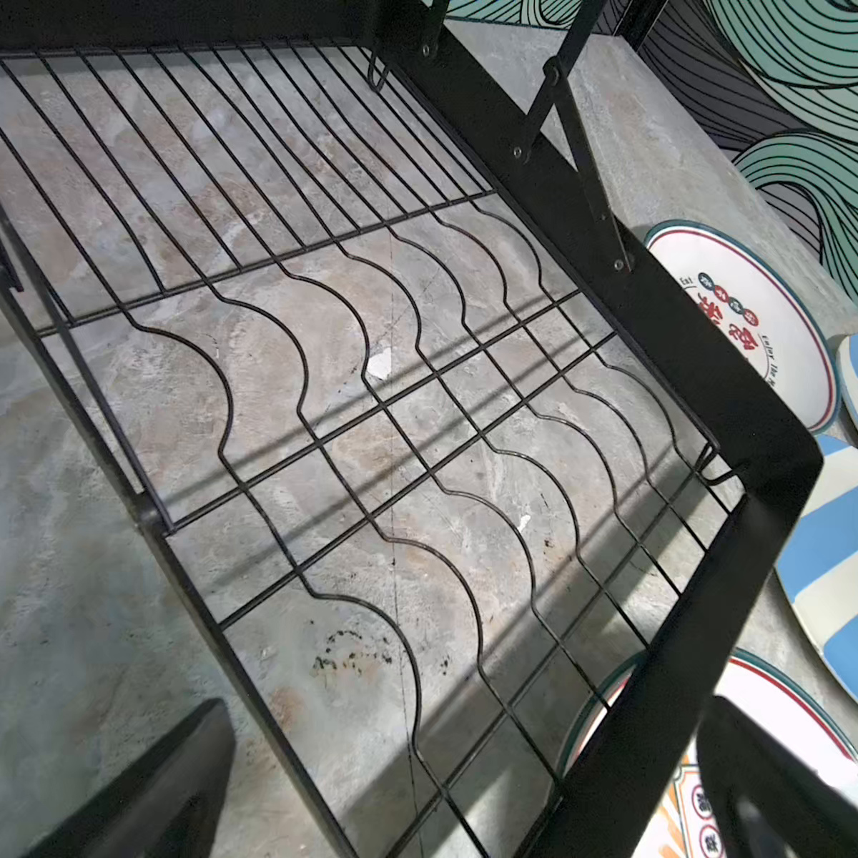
To grasp the white plate at [682, 829], the jaws have to slide right.
To bring the jaws onto the white plate at [682, 829] vertically in the wrist view, the gripper should travel 15.2 cm down.
The white plate at [682, 829] lies ahead of the gripper tips, along the gripper axis, by 5.4 cm.
